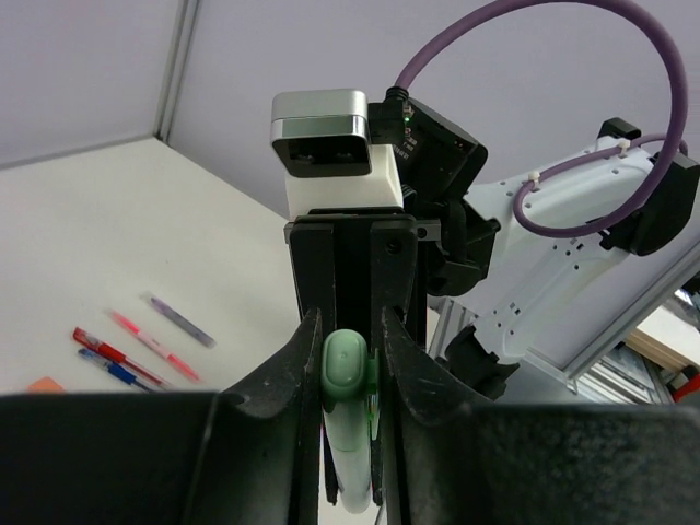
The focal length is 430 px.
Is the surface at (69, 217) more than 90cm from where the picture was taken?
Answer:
No.
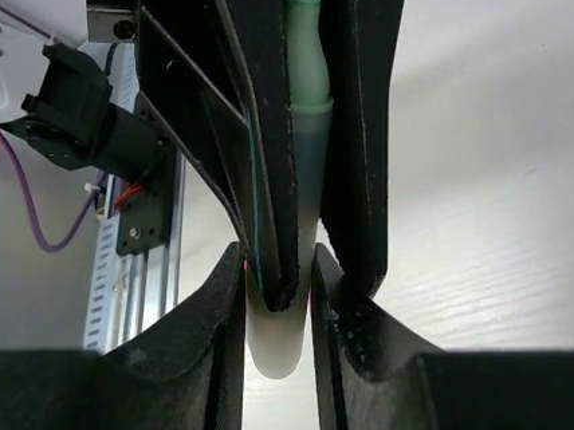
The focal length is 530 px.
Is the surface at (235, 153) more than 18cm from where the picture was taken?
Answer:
No.
